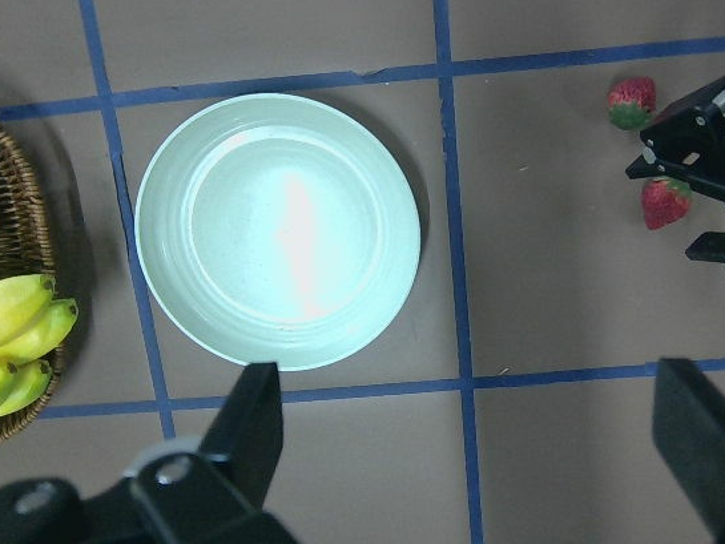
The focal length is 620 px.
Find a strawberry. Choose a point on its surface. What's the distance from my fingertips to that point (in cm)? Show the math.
Where the fingertips would meet: pixel (466, 373), depth ≈ 15.9 cm
Strawberry: pixel (631, 99), depth ≈ 40.9 cm
Forward = object depth - fingertip depth = 40.9 - 15.9 = 25.0 cm
Right of the fingertips ≈ 12.6 cm
Down from the fingertips ≈ -12.0 cm
Total distance = sqrt(forward^2 + right^2 + down^2) = sqrt(25.0^2 + 12.6^2 + (-12.0)^2) = 30.5 cm
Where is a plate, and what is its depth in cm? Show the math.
Location: (280, 221)
Edge pixels: (136, 232), (419, 232)
Size in pixels = 419 - 136 = 283 px
True size ≈ 19.7 cm
Depth = focal length * true size / size in pixels = 620 * 19.7 / 283 = 43.2 cm
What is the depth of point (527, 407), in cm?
48.6
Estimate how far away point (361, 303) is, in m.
0.454
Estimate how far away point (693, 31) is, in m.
0.419
